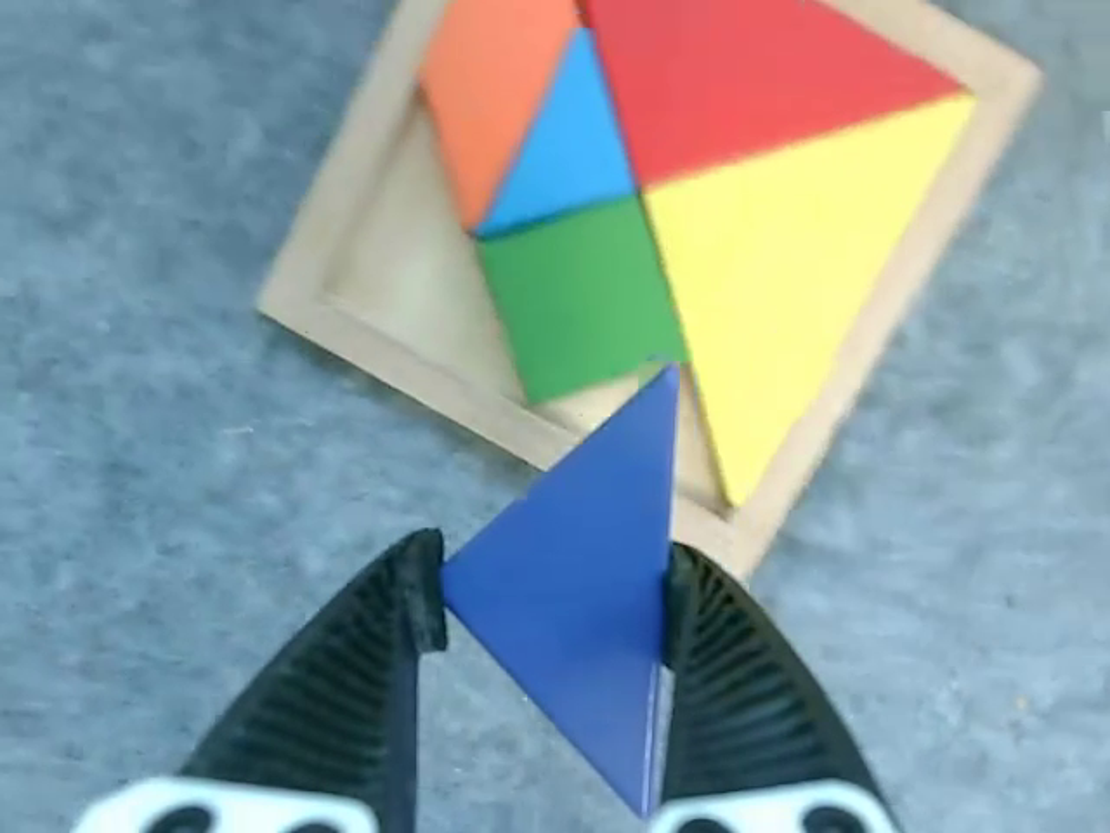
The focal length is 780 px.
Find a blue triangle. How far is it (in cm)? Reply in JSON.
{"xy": [557, 585], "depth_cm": 11.2}
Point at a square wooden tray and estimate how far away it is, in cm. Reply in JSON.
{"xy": [375, 278], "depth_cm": 17.3}
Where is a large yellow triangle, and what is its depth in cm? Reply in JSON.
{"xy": [776, 242], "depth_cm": 16.2}
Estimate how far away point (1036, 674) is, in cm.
18.1
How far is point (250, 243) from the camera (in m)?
0.17
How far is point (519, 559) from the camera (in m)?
0.11
